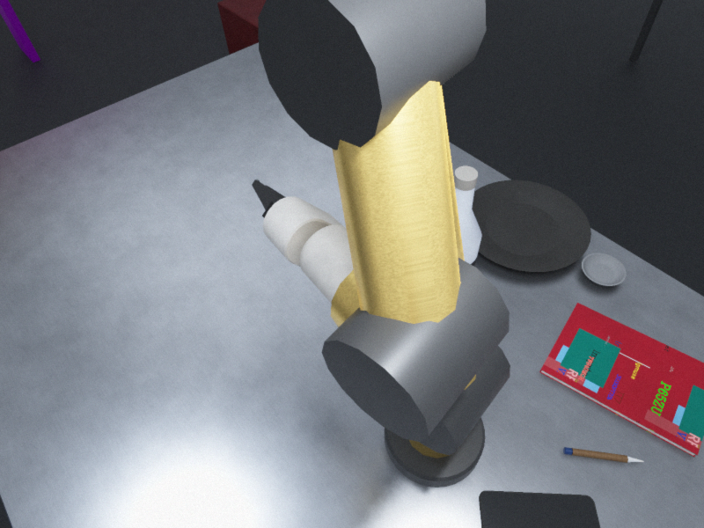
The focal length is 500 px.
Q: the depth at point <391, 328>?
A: 37.3 cm
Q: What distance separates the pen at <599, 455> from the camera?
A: 71.0 cm
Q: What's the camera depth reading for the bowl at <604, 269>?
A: 92.3 cm
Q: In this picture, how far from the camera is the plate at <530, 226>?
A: 99.6 cm
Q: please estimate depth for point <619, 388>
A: 77.1 cm
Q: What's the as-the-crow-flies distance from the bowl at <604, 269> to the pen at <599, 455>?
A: 35.3 cm
